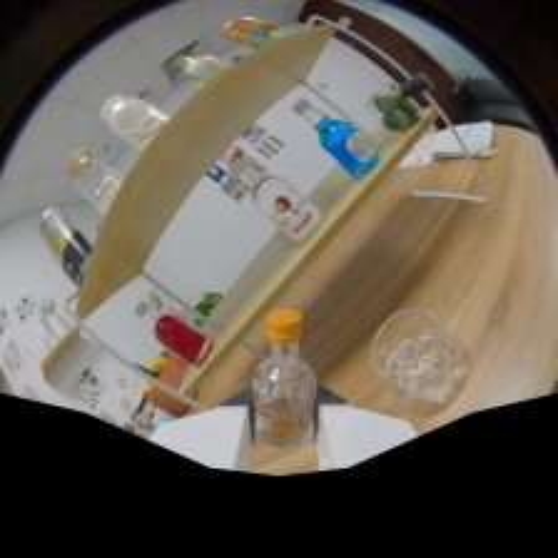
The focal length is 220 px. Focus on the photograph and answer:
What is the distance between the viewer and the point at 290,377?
9.4cm

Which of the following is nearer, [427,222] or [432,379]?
[432,379]

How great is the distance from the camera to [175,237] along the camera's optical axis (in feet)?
6.25

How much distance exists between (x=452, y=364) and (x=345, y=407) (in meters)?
0.11

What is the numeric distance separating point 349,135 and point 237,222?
187.2 cm

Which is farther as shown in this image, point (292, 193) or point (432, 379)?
point (292, 193)

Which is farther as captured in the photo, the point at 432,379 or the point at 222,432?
the point at 432,379

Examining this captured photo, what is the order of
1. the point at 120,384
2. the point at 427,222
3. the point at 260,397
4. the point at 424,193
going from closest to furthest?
1. the point at 260,397
2. the point at 427,222
3. the point at 424,193
4. the point at 120,384

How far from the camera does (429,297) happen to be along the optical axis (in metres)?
0.22

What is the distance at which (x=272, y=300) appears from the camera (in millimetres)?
191

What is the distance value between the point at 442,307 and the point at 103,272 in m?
0.39

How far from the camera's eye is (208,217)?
1.89 metres

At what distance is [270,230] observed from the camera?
199.4 centimetres

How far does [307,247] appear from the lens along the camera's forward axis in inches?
7.21

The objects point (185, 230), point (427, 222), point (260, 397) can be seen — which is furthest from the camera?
point (185, 230)

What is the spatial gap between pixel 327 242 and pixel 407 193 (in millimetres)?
365

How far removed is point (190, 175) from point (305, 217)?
191 millimetres

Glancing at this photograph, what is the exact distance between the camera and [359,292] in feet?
1.14

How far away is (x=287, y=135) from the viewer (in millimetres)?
1705

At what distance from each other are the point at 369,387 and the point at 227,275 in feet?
6.48

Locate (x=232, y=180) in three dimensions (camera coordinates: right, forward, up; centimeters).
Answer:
(-41.9, 180.0, 90.8)

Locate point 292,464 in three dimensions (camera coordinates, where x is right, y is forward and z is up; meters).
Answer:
(0.018, 0.206, -0.241)

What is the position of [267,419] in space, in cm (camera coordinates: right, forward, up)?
(-0.6, 9.6, -7.2)
